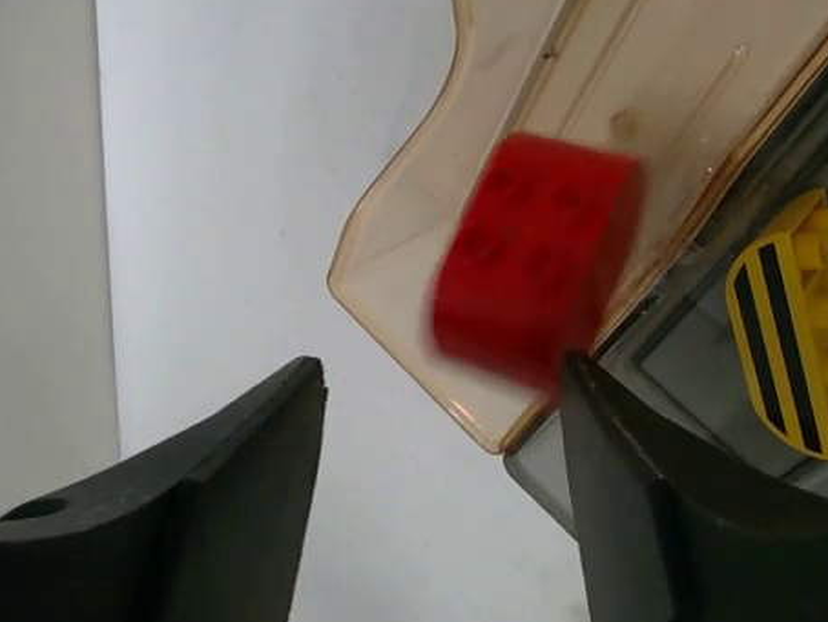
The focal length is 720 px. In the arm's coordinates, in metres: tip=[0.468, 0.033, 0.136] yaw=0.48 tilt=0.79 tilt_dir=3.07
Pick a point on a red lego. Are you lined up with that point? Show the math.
Red lego: at (542, 243)
Going straight down, the gripper lands at: (484, 339)
Gap right in the image ≈ 0.003 m
Gap up in the image ≈ 0.018 m
Image right, in the arm's axes = (cos(yaw), sin(yaw)) = (cos(0.48), sin(0.48)) = (0.887, 0.462)
Image up, in the arm's axes = (-sin(yaw), cos(yaw)) = (-0.462, 0.887)
Move = gap right × image right + gap up × image up = 0.003 × (0.887, 0.462) + 0.018 × (-0.462, 0.887) = (-0.006, 0.017) m
New position = tip + move = (0.468, 0.033) + (-0.006, 0.017) = (0.462, 0.050) m
Distance to move = √((-0.006)² + 0.017²) = 0.018 m
Lined up (within 0.02 m)? 0.018 < 0.02, so yes
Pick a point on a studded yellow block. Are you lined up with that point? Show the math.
Studded yellow block: at (788, 283)
Going straight down, the gripper lands at: (484, 339)
Gap right in the image ≈ 0.044 m
Gap up in the image ≈ 0.003 m
Image right, in the arm's axes = (cos(yaw), sin(yaw)) = (cos(0.48), sin(0.48)) = (0.887, 0.462)
Image up, in the arm's axes = (-sin(yaw), cos(yaw)) = (-0.462, 0.887)
Move = gap right × image right + gap up × image up = 0.044 × (0.887, 0.462) + 0.003 × (-0.462, 0.887) = (0.038, 0.023) m
New position = tip + move = (0.468, 0.033) + (0.038, 0.023) = (0.506, 0.056) m
Distance to move = √(0.038² + 0.023²) = 0.044 m
Lined up (within 0.02 m)? 0.044 ≥ 0.02, so no
